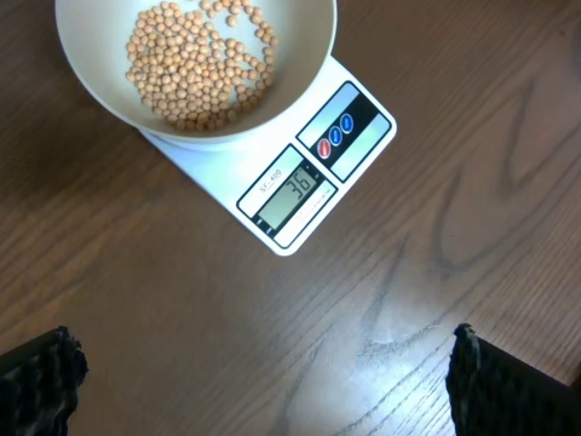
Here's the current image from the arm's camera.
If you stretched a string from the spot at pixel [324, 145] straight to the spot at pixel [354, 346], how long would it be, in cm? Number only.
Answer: 17.0
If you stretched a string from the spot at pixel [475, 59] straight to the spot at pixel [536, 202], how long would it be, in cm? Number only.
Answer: 14.2
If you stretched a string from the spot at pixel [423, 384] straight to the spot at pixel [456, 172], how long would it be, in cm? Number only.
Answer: 18.7
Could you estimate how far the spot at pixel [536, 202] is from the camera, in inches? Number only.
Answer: 14.5
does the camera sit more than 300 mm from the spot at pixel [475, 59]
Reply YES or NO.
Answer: YES
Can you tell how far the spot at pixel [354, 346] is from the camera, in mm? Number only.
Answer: 334
